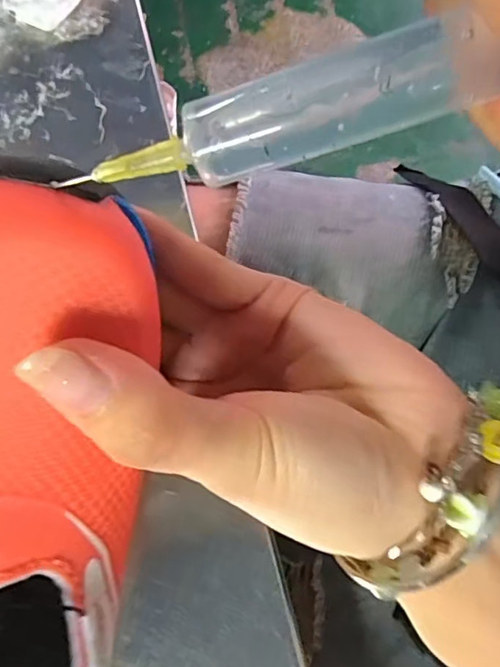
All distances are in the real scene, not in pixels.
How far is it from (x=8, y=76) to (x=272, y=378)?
213 mm

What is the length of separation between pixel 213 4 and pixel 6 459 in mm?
1209

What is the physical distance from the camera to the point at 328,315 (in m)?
0.17

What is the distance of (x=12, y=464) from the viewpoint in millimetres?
115

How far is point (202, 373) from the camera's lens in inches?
7.14

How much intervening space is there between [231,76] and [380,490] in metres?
1.09

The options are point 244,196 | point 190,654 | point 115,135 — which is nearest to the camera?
point 190,654

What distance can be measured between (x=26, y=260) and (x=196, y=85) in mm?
1071

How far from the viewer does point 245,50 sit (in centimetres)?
108.9

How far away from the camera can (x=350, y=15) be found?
3.845 feet

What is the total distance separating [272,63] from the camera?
1.10 m

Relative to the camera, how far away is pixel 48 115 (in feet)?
0.88

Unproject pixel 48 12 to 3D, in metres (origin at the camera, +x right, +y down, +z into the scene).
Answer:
(-0.105, -0.166, 0.266)

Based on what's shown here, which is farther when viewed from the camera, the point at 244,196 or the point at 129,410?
the point at 244,196

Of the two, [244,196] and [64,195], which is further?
[244,196]

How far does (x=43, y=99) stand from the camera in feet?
0.87

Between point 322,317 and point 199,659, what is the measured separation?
162mm

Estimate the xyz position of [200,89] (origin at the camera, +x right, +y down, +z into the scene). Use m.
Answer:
(-0.100, -0.490, 1.062)

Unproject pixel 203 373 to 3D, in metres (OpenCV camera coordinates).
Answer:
(-0.015, 0.012, 0.182)

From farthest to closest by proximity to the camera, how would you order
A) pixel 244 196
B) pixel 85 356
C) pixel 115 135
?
pixel 244 196
pixel 115 135
pixel 85 356

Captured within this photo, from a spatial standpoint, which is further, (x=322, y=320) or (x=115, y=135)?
(x=115, y=135)

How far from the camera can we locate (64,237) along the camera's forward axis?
0.11 m

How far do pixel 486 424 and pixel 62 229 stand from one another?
12.7cm
